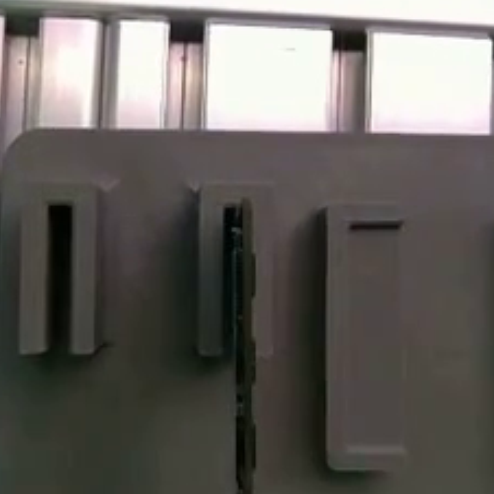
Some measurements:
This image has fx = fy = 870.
| the narrow slotted block seen at column 361, row 232 grasp width | 18 millimetres. |
| depth at the narrow slotted block seen at column 361, row 232 | 192 millimetres. |
| physical length of the narrow slotted block seen at column 361, row 232 | 57 millimetres. |
